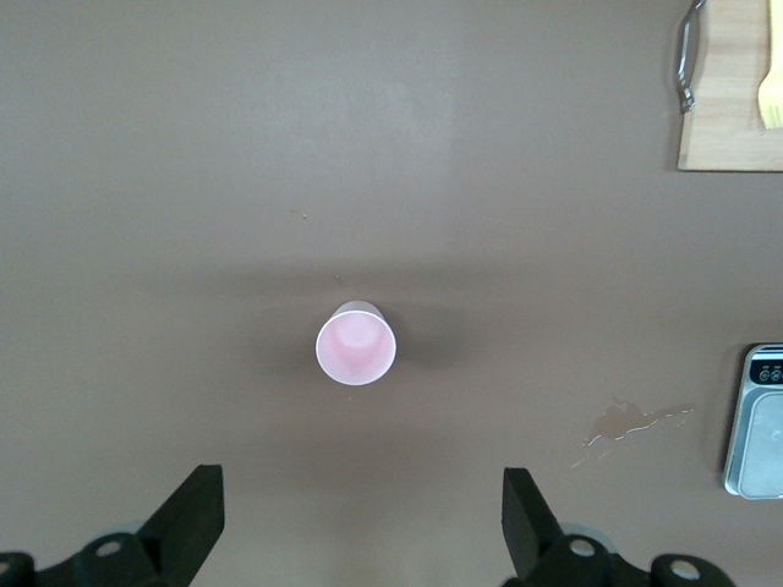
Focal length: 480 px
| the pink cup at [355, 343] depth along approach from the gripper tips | 37.3 cm |
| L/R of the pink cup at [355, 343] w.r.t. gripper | Left |
